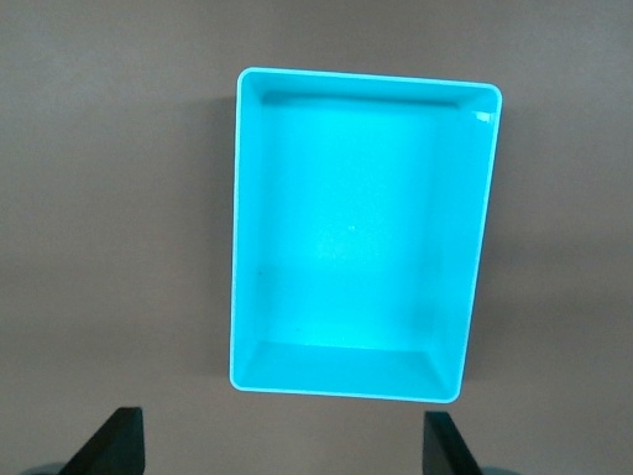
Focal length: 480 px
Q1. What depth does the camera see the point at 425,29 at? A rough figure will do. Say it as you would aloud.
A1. twenty inches

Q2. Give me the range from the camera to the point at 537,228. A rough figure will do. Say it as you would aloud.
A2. twenty-one inches

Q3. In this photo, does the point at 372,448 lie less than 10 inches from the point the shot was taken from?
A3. no

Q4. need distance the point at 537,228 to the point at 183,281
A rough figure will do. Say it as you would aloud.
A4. sixteen inches

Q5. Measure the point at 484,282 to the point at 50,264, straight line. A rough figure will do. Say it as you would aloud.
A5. twenty inches

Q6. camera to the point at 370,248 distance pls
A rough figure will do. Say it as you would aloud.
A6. twenty-two inches

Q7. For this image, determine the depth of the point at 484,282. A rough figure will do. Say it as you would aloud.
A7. twenty-two inches

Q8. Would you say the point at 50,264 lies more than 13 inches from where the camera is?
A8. yes

